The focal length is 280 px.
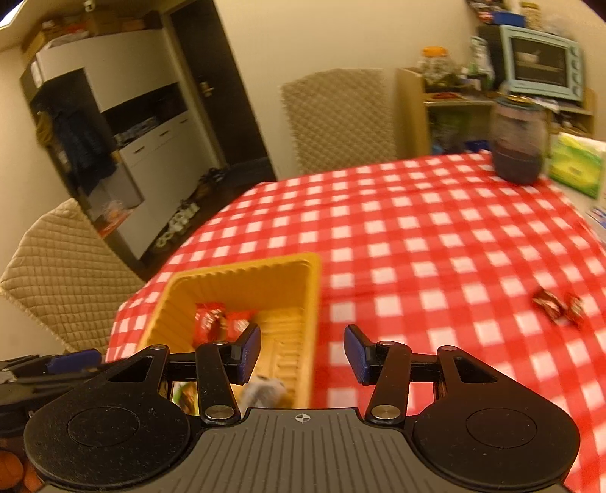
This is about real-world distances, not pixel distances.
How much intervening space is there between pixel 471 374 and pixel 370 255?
12.98 inches

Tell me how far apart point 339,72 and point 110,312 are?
4.111 feet

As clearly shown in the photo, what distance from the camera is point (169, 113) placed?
2.461 m

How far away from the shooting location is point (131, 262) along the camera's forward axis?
1.966 metres

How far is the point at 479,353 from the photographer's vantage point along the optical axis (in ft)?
0.791

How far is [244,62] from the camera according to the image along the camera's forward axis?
1.122 meters

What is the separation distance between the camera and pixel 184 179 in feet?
8.530

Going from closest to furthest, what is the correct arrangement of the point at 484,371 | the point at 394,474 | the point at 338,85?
1. the point at 394,474
2. the point at 484,371
3. the point at 338,85

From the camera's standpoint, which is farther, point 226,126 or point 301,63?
point 226,126

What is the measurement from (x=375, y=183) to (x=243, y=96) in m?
2.786

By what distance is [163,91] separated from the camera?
90.92 inches

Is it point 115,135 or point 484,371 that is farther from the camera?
point 115,135

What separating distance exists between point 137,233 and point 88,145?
833 mm

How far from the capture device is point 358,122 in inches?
41.58

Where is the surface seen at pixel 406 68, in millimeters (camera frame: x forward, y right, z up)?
(1003, 478, 879)

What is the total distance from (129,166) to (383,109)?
1.947 meters

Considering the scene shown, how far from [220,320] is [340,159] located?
1.011 meters

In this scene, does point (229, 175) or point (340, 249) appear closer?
point (340, 249)

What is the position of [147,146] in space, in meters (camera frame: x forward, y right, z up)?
(2.082, -1.364, 1.016)

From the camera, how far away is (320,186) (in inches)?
23.55

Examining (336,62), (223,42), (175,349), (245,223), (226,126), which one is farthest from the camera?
(226,126)

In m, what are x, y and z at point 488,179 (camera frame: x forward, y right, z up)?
(0.456, 0.369, 0.163)

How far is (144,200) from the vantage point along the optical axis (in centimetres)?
207.1
